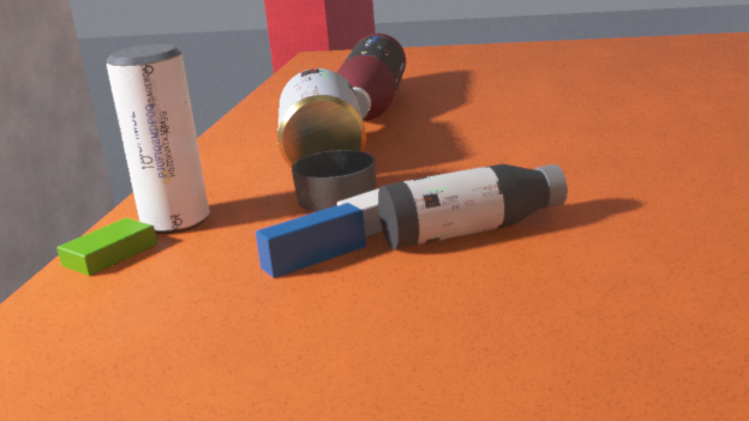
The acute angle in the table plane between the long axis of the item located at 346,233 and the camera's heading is 59°.
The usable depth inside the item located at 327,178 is 2.7 cm.
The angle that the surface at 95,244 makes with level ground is 2°.
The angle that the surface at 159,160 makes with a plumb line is 0°.
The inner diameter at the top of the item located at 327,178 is 6.3 cm.
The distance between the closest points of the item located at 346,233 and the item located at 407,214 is 1.5 cm.
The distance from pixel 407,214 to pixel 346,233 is 4.6 cm.
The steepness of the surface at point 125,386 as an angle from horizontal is 0°.
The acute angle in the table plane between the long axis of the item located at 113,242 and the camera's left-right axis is 53°.
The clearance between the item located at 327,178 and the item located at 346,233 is 5.2 cm.
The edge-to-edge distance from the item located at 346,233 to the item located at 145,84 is 9.8 cm.
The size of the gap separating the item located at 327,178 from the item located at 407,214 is 5.5 cm.
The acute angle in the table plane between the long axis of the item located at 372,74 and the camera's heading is 9°.
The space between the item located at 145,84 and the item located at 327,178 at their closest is 6.8 cm.
